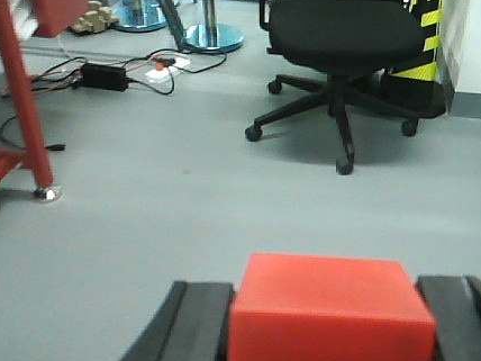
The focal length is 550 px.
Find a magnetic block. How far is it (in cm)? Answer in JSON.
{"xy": [332, 340], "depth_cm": 8.7}
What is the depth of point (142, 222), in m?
1.589
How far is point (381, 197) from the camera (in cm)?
174.1
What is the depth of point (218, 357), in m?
0.085
